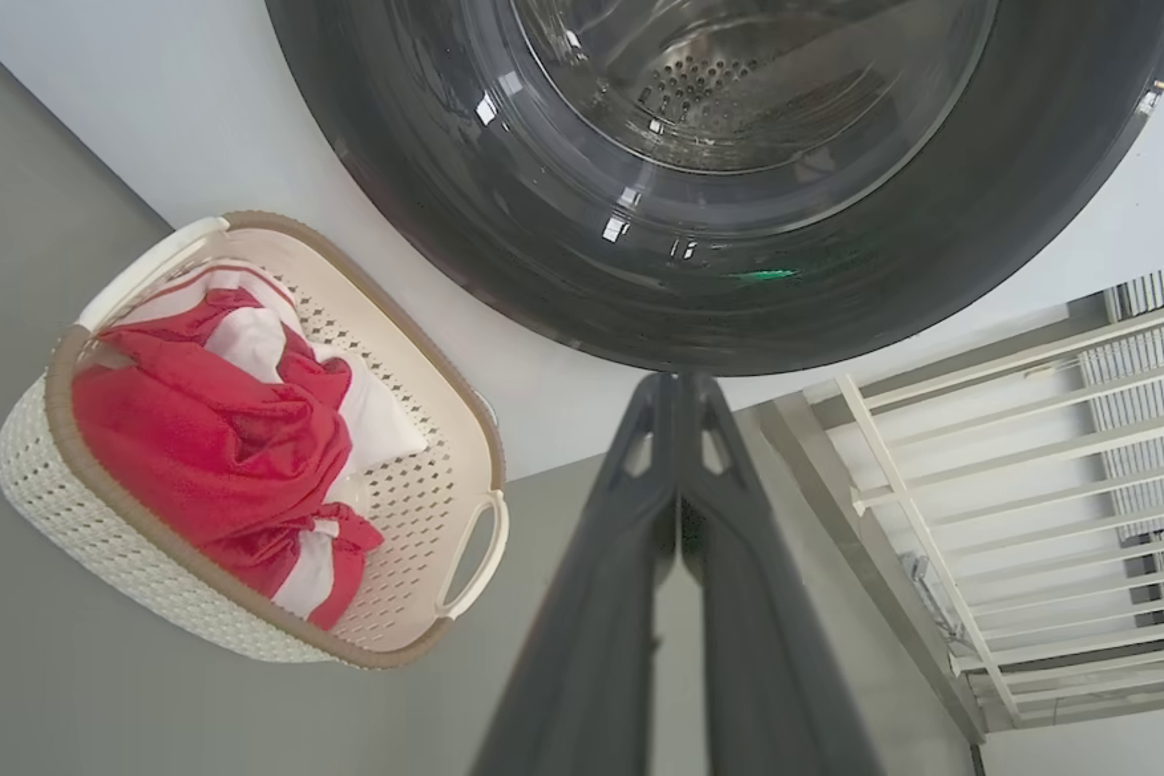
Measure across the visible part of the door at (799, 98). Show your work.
True span ~ 47.7 cm
Edges: (306, 98), (1154, 98)
Apparent span = 1154 - 306 = 848 px
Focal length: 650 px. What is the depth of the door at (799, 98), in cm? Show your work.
Distance = focal length * true span / apparent span = 650 * 47.7 / 848 = 36.6 cm
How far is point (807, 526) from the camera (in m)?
1.769
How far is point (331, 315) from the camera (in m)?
0.509
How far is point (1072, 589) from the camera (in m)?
2.260
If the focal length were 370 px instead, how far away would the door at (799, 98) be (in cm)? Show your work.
Distance = focal length * true span / apparent span = 370 * 47.7 / 848 = 20.8 cm
